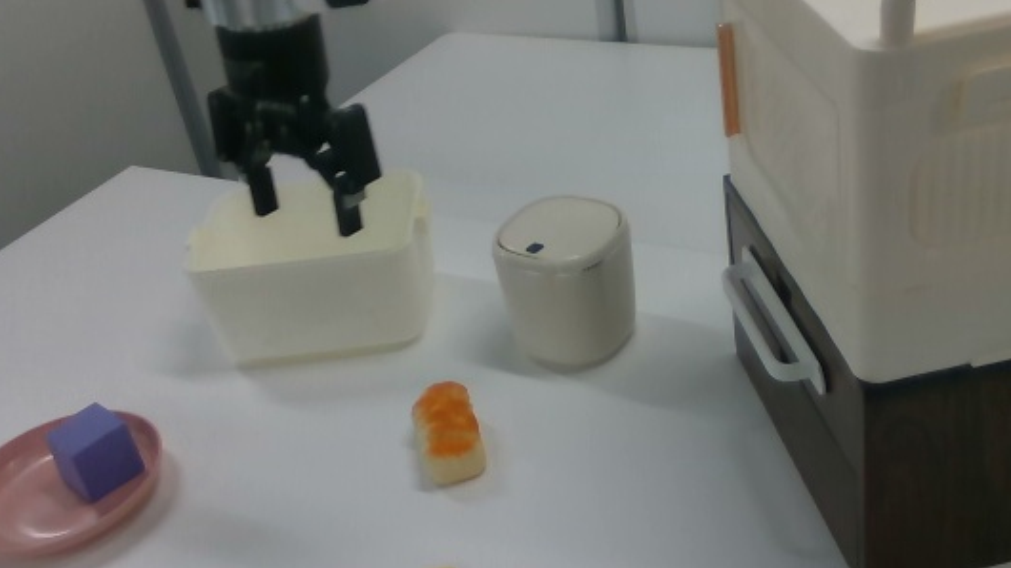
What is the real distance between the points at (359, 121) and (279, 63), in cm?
6.9
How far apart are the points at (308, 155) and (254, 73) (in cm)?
7.2
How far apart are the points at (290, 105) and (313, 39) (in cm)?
5.3
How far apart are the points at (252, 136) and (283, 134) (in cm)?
3.8
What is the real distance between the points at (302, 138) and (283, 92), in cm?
4.1
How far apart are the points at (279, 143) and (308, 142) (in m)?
0.031
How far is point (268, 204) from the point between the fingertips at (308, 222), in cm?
4.4
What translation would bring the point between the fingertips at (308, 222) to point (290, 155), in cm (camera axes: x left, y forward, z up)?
0.3, -4.1, 4.9
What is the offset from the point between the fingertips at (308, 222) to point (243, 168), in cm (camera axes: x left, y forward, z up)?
5.0, -0.6, 4.2
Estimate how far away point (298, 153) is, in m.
0.874
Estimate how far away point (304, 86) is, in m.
0.848
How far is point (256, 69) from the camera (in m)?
0.832
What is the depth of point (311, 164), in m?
0.871
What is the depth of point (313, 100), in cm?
85.7
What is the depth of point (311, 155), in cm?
86.7
